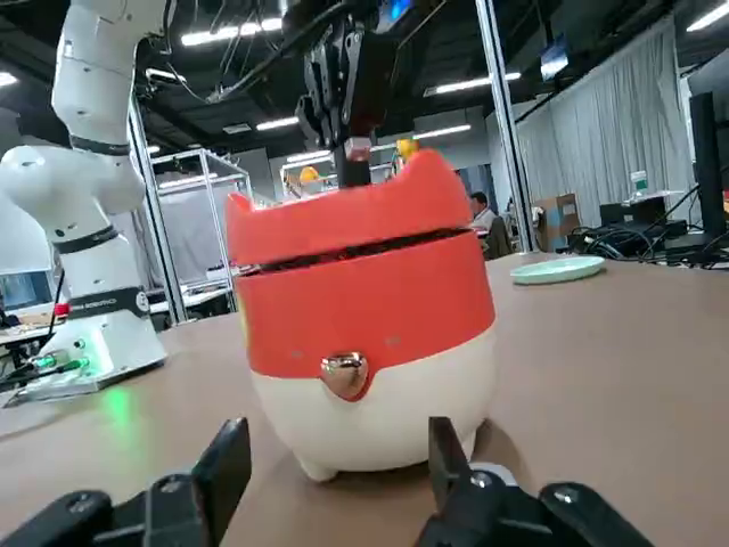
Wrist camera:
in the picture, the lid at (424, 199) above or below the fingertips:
above
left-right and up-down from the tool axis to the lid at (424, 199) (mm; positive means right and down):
40, -85
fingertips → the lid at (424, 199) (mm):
136
